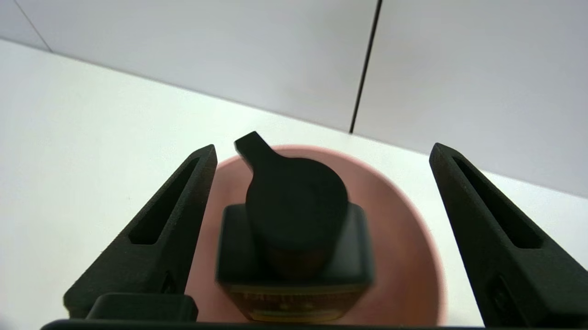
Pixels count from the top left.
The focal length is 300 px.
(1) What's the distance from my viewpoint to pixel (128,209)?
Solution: About 0.258 m.
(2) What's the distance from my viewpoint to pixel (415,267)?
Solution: About 0.165 m.
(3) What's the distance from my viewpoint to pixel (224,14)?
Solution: About 0.255 m.
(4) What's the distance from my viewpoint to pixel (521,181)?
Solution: About 0.275 m.
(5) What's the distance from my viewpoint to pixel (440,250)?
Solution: About 0.235 m.
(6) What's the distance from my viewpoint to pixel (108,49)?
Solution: About 0.353 m.
